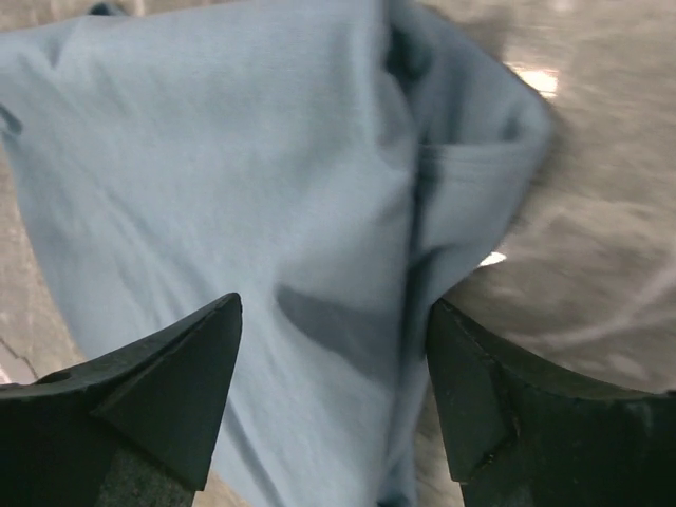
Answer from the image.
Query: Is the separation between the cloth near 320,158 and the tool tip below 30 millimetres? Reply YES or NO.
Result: NO
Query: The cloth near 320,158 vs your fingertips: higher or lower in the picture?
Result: higher
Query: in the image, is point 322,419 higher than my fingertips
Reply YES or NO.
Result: NO
